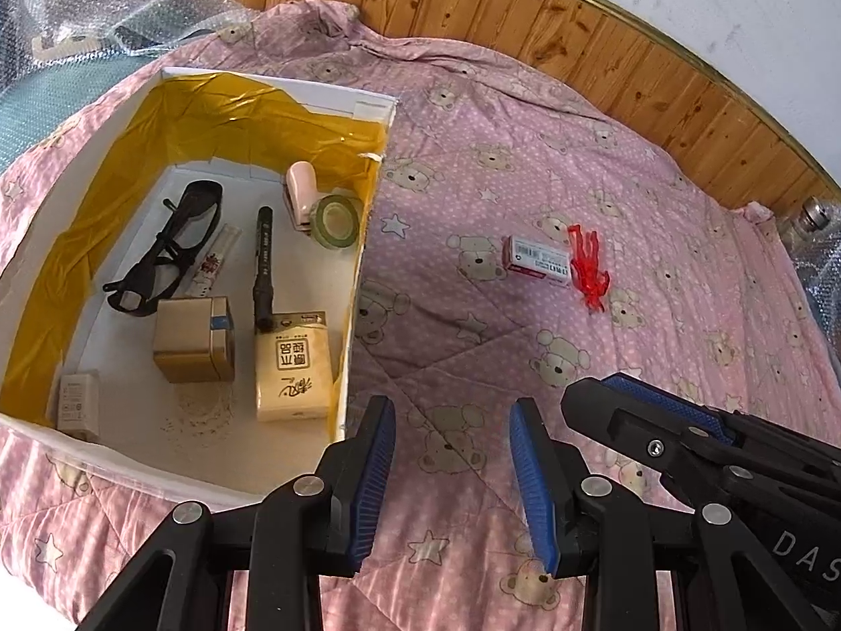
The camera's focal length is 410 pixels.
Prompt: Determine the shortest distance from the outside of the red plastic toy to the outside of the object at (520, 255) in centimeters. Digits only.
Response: 1.1

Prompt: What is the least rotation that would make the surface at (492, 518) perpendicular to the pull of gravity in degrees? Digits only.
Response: 0

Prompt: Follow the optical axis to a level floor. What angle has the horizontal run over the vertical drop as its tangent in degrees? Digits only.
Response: 34

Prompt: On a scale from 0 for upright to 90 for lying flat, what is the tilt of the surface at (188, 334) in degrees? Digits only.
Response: 88

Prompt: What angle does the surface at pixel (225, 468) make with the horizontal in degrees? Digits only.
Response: 0

